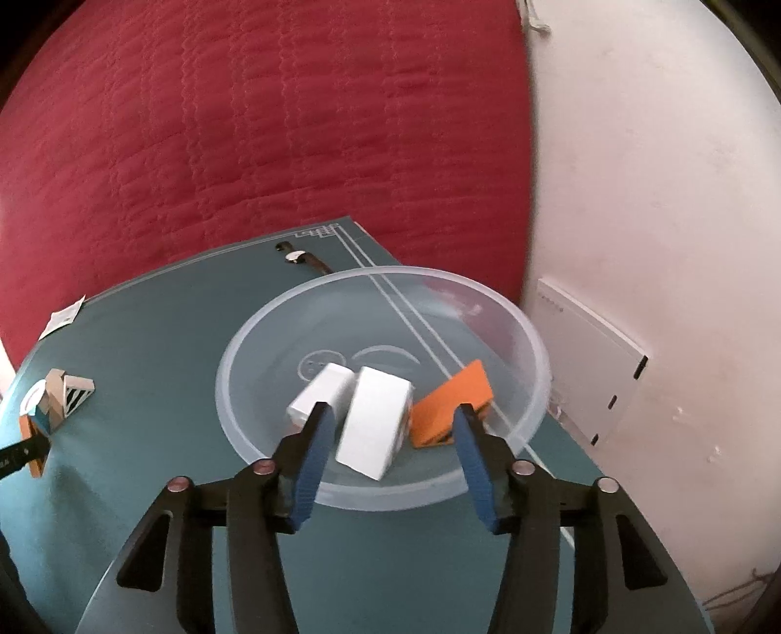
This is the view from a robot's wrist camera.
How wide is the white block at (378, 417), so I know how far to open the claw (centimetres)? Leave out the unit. 3.5
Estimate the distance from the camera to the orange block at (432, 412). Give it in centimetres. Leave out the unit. 17.4
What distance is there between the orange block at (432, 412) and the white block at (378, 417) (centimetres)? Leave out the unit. 3.5
